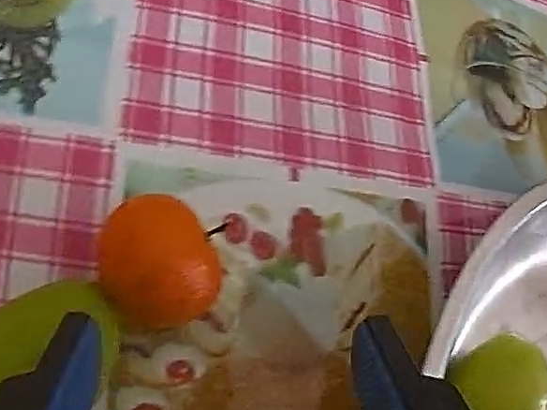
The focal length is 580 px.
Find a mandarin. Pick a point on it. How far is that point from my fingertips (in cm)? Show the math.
Where the fingertips would meet: pixel (219, 323), depth ~ 13.1 cm
Mandarin: pixel (160, 264), depth ~ 14.1 cm
Ahead = object depth - fingertip depth = 14.1 - 13.1 = 1.0 cm
Right of the fingertips ~ -1.5 cm
Down from the fingertips ~ -1.2 cm
Straight-line distance = sqrt(ahead**2 + right**2 + down**2) = sqrt(1.0**2 + (-1.5)**2 + (-1.2)**2) = 2.2 cm
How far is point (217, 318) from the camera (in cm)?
17.2
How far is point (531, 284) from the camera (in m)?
0.210
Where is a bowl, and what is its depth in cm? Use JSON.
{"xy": [493, 255], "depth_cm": 17.2}
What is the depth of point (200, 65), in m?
0.203
